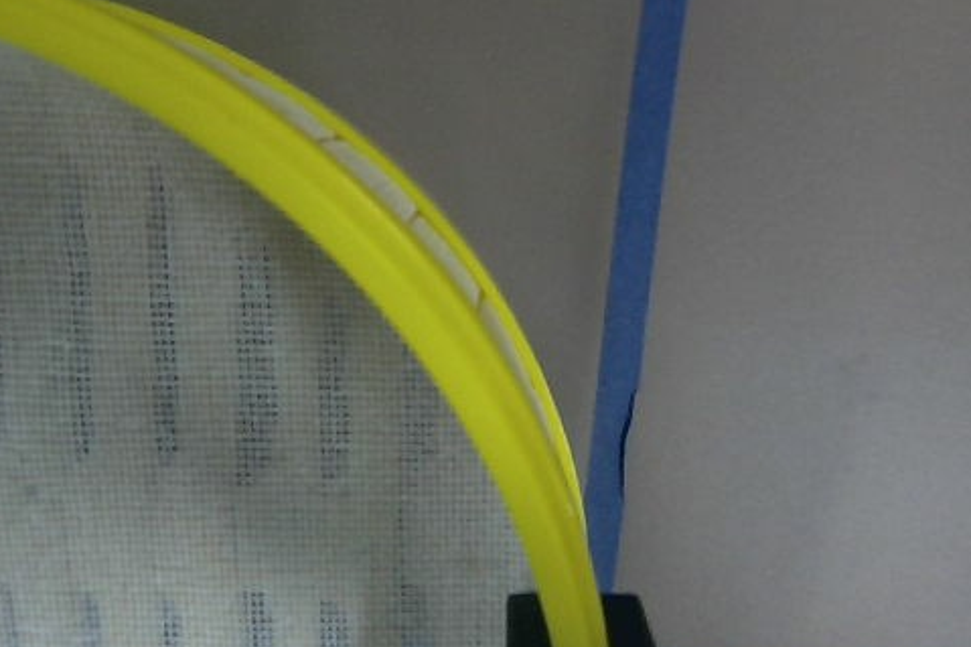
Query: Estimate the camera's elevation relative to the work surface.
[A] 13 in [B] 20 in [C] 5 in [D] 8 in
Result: [D] 8 in
